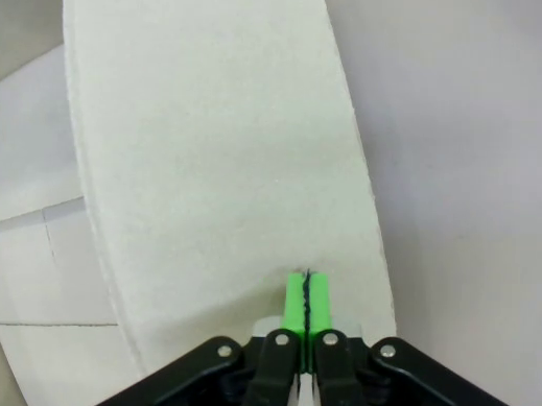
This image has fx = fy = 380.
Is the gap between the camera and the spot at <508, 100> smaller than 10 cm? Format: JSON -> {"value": false}
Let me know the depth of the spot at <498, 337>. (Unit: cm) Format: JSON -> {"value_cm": 20.3}
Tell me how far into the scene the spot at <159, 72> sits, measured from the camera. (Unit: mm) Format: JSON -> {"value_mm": 132}
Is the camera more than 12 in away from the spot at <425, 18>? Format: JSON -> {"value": false}
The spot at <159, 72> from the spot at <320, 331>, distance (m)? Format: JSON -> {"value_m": 0.108}
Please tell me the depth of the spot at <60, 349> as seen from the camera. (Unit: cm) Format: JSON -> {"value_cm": 26.8}
